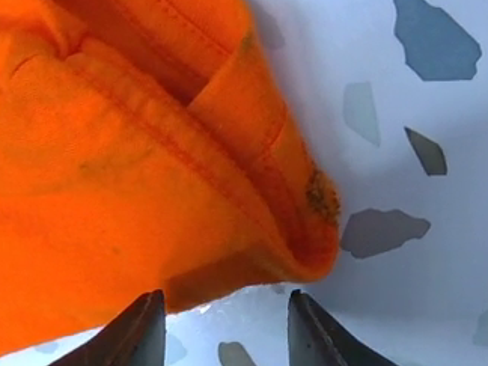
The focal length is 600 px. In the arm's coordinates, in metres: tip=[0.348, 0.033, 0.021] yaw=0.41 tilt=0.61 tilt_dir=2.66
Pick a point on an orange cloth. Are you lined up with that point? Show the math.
Orange cloth: at (15, 122)
Spot straight below the gripper: (231, 300)
Offset right in the picture: about -0.045 m
Offset up in the picture: about 0.046 m
Picture right, in the arm's axes = (cos(yaw), sin(yaw)) = (cos(0.41), sin(0.41)) = (0.917, 0.399)
Picture up, in the arm's axes = (-sin(yaw), cos(yaw)) = (-0.399, 0.917)
Move = offset right * picture right + offset up * picture up = -0.045 * (0.917, 0.399) + 0.046 * (-0.399, 0.917) = (-0.060, 0.024) m
Target = tip + move = (0.348, 0.033) + (-0.060, 0.024) = (0.288, 0.057) m
Length of the move = sqrt((-0.060)^2 + 0.024^2) = 0.065 m
Lined up (within 0.02 m)? 0.065 >= 0.02, so no
